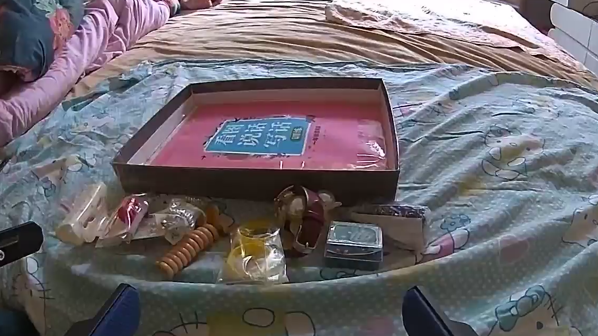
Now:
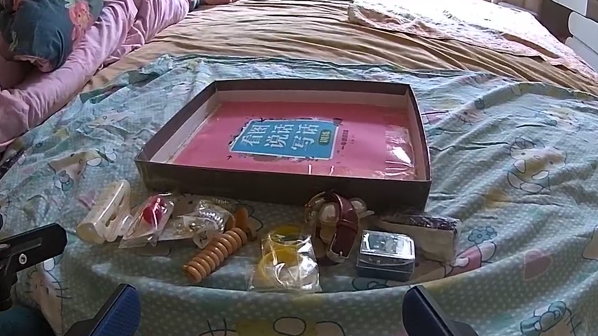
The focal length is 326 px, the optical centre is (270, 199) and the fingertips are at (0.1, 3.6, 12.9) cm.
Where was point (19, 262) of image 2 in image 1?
out of view
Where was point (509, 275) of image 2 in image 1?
[483, 261]
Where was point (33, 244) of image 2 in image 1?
[10, 241]
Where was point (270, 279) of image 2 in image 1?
[237, 271]
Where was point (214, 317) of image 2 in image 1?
[185, 311]
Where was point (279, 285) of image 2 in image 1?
[246, 277]
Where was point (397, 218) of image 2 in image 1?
[365, 209]
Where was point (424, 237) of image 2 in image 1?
[393, 226]
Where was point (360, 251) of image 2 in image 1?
[327, 242]
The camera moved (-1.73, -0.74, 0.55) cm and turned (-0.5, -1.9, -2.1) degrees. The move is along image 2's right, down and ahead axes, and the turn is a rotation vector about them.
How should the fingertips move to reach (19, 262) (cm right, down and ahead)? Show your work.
In image 1: out of view, so can't triangulate
Depth ≈ 12.1 cm
Right of the camera ≈ -12.2 cm
Down from the camera ≈ 3.1 cm
Offset = (right, down, depth) - fingertips = (-12.2, 3.1, 12.1) - (0.1, 3.6, 12.9) = (-12.3, -0.5, -0.8) cm
Would closing now pinch that exact spot? no
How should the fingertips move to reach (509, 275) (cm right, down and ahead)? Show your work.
In image 1: (483, 261)
Lens distortion: too large to triangulate
Depth ≈ 19.9 cm
Right of the camera ≈ 18.7 cm
Down from the camera ≈ 6.0 cm
Offset = (right, down, depth) - fingertips = (18.7, 6.0, 19.9) - (0.1, 3.6, 12.9) = (18.6, 2.4, 7.0) cm
Would closing now pinch that exact spot? no
